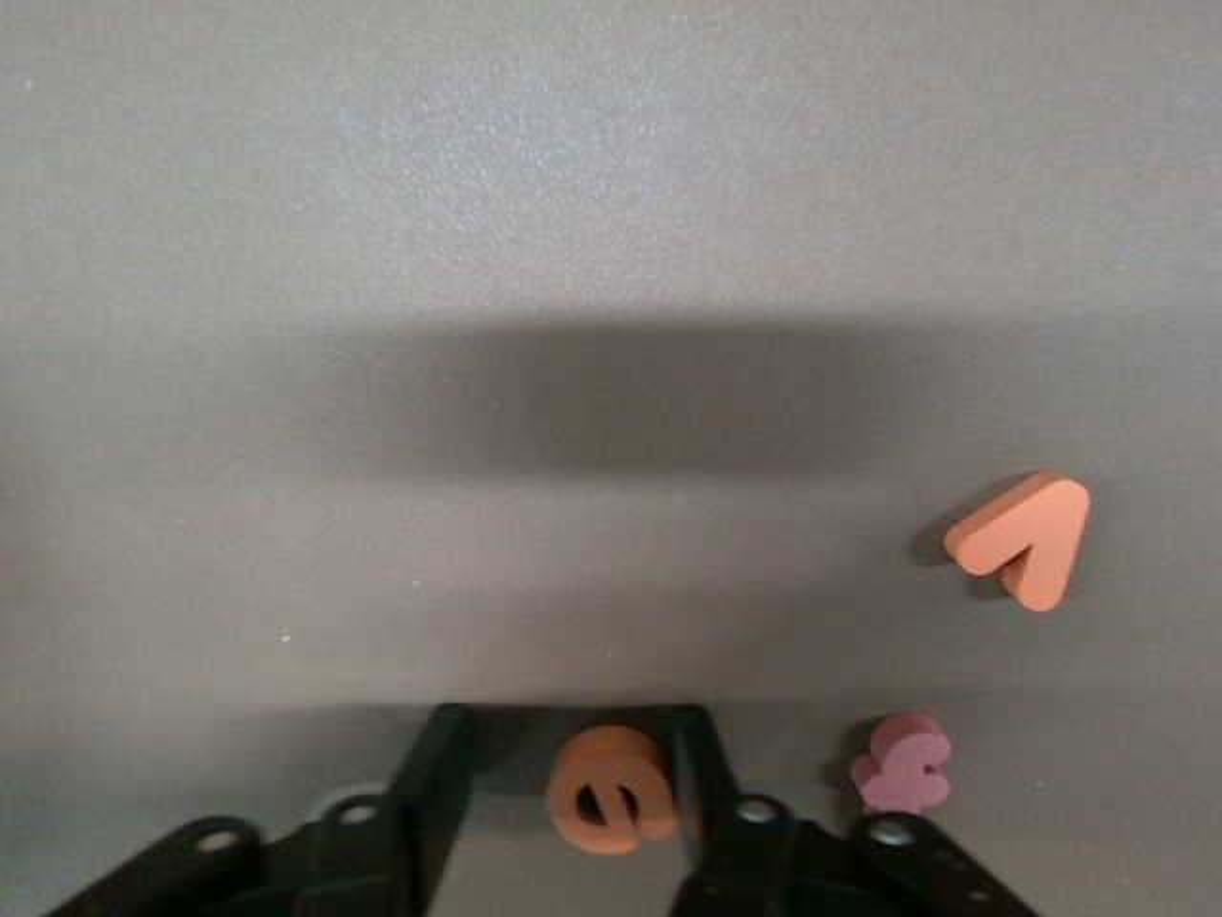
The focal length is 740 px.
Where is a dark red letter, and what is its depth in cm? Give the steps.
Pixel: (902, 761)
Opposite edges: (852, 763), (946, 763)
Apparent span = 946 - 852 = 94 px
Real span ~ 1.8 cm
Depth = focal length * real span / apparent span = 740 * 1.8 / 94 = 14.2 cm
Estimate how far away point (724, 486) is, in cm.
14.1
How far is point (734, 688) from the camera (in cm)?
15.1
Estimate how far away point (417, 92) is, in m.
0.125
